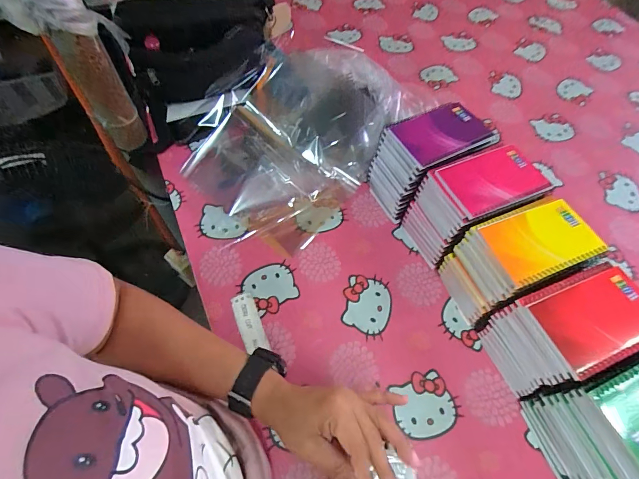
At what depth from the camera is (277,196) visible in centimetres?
59.5

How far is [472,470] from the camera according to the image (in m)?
0.415

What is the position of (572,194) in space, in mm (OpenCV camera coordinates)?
(448, -79, 622)

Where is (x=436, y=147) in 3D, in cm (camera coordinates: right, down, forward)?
(16.6, -13.1, 50.0)

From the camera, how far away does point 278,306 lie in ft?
1.670

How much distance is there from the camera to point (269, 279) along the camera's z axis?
53.1cm

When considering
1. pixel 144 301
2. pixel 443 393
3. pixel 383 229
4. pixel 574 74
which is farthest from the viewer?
pixel 574 74

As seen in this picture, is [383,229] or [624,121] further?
[624,121]

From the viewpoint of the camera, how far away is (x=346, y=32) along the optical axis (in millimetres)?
853

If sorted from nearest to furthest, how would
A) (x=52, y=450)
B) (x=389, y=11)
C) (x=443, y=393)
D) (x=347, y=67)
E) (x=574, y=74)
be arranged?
(x=52, y=450)
(x=443, y=393)
(x=347, y=67)
(x=574, y=74)
(x=389, y=11)

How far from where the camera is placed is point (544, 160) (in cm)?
65.3

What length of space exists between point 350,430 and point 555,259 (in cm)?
30.3

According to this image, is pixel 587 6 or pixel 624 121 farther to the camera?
pixel 587 6

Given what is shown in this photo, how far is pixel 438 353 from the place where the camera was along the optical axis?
0.479 meters

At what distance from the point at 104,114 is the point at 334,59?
415 millimetres

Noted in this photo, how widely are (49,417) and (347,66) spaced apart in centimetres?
66.9

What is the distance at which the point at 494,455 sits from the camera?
42.2 centimetres

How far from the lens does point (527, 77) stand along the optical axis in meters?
0.779

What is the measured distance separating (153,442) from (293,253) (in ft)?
1.165

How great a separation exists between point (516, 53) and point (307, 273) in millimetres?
743

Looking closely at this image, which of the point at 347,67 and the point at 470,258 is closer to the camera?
the point at 470,258

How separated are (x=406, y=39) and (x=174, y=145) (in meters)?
0.613

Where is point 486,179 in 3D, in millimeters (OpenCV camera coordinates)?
(219, -79, 463)
